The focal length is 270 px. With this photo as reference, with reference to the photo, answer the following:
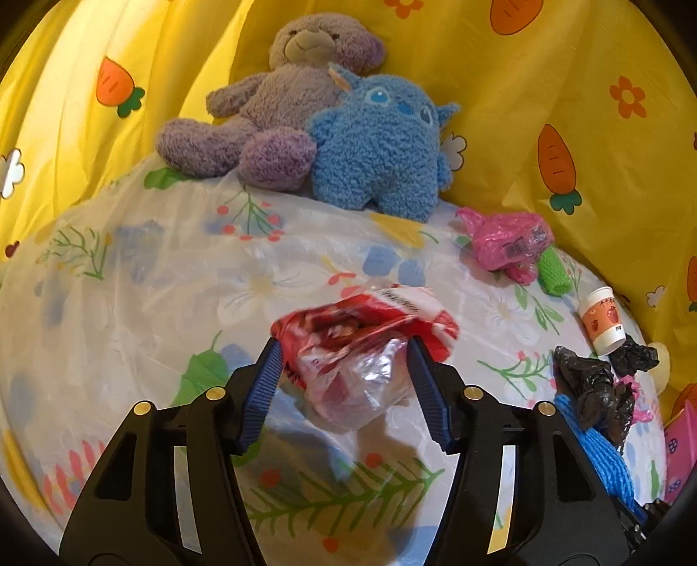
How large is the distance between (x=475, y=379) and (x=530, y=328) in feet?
0.41

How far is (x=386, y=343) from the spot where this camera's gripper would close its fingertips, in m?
0.02

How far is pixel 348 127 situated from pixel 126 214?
26.4cm

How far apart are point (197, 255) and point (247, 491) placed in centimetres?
18.0

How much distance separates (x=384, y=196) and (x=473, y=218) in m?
0.12

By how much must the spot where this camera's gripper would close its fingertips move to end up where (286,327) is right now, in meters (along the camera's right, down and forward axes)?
(-0.028, -0.011, -0.007)

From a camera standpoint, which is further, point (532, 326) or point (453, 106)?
point (453, 106)

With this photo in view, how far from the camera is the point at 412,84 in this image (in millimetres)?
276

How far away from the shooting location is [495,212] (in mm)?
347

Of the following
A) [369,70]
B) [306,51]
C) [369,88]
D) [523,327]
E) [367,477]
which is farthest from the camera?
[369,70]

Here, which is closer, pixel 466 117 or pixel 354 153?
pixel 354 153

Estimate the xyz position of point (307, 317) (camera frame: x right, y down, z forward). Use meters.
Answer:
(-0.018, 0.019, 0.124)

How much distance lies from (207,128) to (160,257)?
0.20 m

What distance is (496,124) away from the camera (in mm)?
270

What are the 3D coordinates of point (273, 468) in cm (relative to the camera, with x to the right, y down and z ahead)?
(-3.7, 9.9, 10.8)

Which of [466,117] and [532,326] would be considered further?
[466,117]

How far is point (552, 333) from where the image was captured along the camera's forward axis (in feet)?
0.80

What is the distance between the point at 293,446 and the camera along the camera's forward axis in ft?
0.40

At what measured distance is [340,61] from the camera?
31.9cm

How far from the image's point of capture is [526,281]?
0.29m

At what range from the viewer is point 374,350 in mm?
115

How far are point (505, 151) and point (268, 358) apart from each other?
36.9 centimetres

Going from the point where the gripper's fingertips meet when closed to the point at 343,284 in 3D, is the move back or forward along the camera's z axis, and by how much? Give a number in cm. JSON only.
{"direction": "forward", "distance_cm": 9.5}

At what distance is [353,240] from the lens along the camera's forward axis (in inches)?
10.19

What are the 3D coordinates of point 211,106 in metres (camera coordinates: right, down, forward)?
(-0.227, -0.292, 0.339)

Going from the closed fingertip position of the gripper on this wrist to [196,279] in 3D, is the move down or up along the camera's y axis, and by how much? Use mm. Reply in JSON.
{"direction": "up", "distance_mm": 34}

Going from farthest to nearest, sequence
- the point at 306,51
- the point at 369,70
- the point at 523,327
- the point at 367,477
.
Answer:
the point at 369,70 > the point at 306,51 > the point at 523,327 > the point at 367,477
